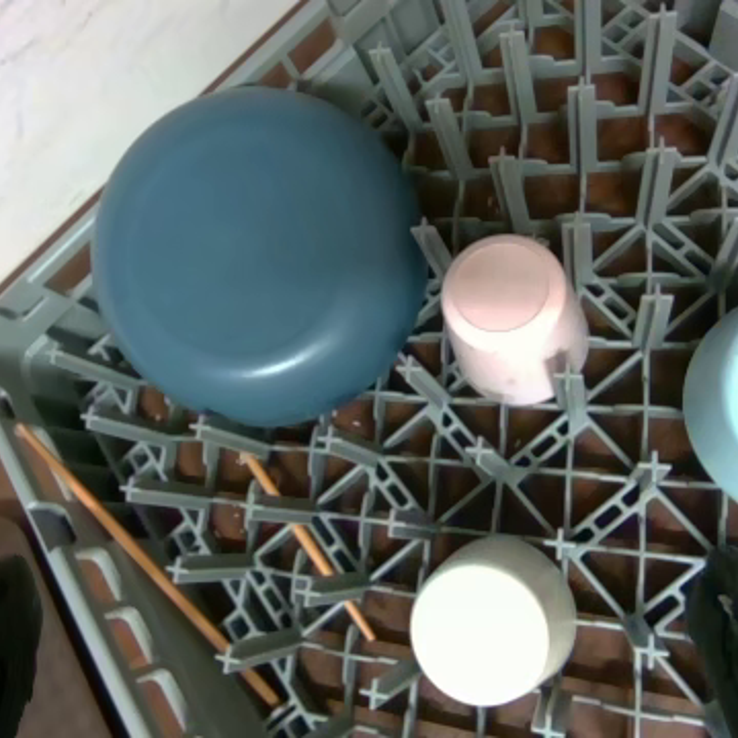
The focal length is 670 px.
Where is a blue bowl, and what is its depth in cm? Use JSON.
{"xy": [259, 263], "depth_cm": 35.1}
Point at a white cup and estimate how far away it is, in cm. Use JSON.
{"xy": [495, 603], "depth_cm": 27.3}
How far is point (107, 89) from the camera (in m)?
0.50
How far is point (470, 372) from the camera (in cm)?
34.4
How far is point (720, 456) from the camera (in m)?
0.29
